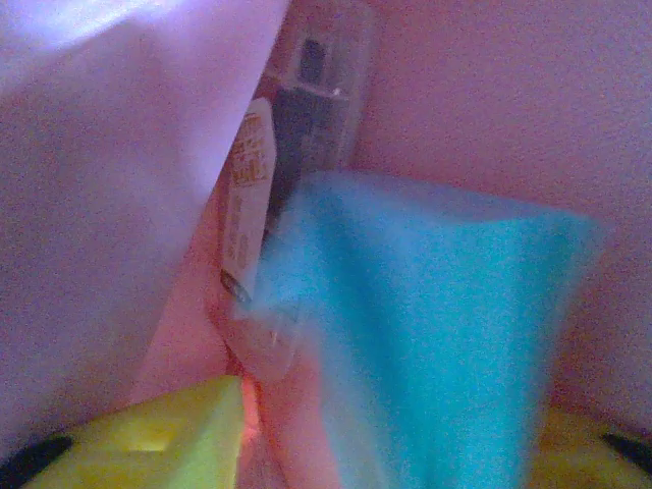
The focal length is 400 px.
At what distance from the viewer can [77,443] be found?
6.3 centimetres

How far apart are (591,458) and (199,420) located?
6.3 cm

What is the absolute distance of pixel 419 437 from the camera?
0.060 m

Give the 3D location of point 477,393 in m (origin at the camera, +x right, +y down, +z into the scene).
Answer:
(0.022, 0.022, 0.059)

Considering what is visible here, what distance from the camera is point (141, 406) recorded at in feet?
0.245

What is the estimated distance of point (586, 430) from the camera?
0.065m

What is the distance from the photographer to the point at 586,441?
6.1 cm

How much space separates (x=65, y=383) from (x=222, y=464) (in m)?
0.033

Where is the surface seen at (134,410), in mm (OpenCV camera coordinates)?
(-36, 30, 74)

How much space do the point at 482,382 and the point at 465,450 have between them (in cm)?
1.0

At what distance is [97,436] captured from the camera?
6.5cm

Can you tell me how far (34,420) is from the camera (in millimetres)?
66

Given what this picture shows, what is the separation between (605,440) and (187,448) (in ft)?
0.215

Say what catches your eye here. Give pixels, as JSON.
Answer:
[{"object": "white label", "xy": [248, 194]}]

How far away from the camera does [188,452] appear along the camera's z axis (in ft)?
0.203
